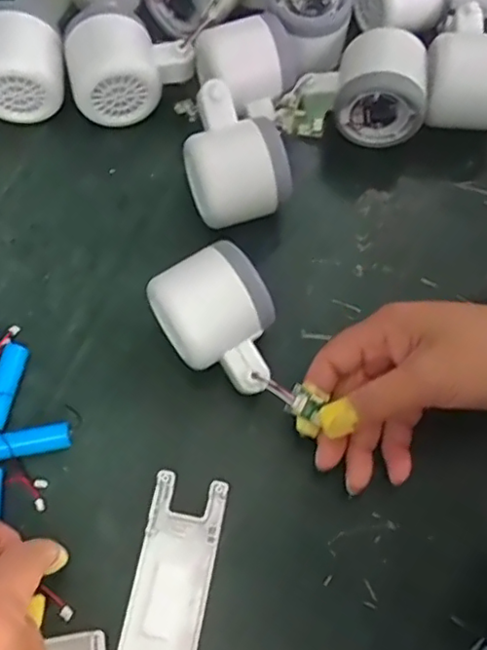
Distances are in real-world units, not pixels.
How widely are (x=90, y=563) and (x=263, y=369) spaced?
0.14m

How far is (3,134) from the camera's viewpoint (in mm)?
420

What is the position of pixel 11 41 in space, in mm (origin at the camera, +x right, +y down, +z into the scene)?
(-149, -181, 387)

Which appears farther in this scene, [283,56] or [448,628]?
[283,56]

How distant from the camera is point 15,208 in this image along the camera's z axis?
402 millimetres

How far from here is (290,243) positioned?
0.40 metres

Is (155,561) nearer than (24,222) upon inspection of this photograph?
Yes

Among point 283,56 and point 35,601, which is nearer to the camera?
point 35,601

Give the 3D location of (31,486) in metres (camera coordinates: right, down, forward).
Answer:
(-0.117, 0.090, 0.329)

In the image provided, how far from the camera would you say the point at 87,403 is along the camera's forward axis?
13.68 inches

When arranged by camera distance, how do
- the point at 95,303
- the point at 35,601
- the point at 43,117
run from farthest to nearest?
the point at 43,117 > the point at 95,303 > the point at 35,601

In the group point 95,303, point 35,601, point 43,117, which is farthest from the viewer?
point 43,117

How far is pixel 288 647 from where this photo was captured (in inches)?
12.01

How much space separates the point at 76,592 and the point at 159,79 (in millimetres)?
320

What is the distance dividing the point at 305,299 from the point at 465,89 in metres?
0.18

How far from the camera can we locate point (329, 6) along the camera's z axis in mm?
409

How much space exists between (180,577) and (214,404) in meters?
0.10

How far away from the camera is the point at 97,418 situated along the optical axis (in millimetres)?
344

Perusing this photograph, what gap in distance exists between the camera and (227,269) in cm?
32.4

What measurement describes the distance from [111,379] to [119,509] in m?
0.07

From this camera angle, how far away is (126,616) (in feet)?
1.00

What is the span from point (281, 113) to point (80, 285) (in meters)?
0.17

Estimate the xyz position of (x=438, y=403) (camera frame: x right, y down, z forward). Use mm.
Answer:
(96, 39, 297)
